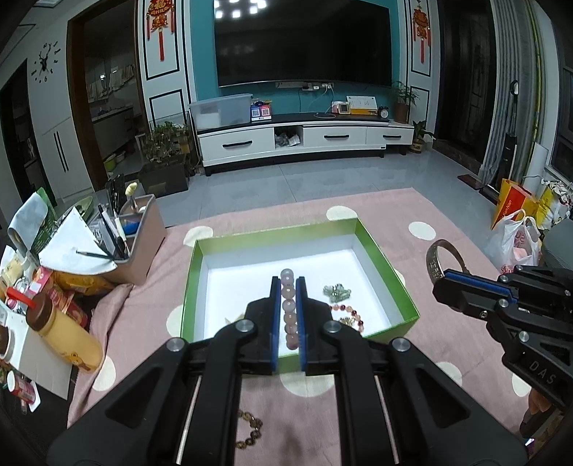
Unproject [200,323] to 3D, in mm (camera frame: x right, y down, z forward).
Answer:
(-122, 130, 285)

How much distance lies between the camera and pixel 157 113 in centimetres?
154.7

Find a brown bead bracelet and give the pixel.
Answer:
(250, 428)

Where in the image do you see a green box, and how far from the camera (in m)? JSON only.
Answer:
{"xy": [190, 283], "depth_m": 0.282}

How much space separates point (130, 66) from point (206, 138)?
279.4cm

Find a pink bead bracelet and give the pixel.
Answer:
(289, 305)

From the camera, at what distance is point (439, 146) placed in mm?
2202

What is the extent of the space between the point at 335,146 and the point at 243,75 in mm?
1021

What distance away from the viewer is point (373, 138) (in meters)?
1.837

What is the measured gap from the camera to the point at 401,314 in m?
0.254

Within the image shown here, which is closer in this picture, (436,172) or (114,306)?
(114,306)

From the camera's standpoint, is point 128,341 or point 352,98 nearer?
point 128,341

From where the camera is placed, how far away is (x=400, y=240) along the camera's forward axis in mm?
425

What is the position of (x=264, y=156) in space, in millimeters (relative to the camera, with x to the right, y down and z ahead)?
(-180, -626, 1757)

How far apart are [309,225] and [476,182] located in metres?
2.280

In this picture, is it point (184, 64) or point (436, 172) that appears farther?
point (436, 172)

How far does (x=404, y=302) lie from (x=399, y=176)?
68.64 inches

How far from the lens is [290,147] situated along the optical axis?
1.772 metres

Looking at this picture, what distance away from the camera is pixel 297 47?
1.431 meters

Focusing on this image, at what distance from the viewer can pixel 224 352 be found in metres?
0.066
